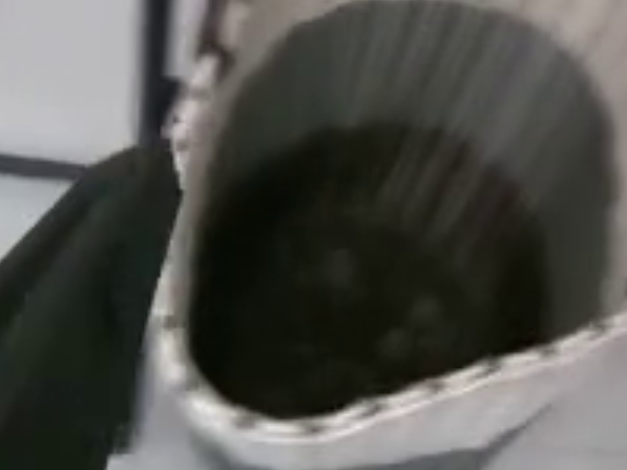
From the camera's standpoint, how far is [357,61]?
87.3cm

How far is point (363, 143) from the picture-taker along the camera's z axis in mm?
959

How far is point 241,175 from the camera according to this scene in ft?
2.82

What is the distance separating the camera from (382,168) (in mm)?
982

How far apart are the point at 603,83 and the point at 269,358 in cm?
39.3

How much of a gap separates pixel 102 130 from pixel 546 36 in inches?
18.72

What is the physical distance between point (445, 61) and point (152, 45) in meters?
0.28

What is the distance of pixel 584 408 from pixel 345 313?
10.34 inches

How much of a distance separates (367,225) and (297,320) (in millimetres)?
113

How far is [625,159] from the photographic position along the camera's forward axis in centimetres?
77.8

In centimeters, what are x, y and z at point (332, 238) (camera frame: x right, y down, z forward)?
(2.1, 0.2, 100.5)

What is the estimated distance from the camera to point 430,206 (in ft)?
3.28

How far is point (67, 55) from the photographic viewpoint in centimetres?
112.9

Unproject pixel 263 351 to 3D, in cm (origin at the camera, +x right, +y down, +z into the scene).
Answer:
(-4.3, 10.6, 96.6)

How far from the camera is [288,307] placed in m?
0.99

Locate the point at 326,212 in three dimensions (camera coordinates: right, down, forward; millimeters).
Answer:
(14, -23, 992)

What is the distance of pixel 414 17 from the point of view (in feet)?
2.80
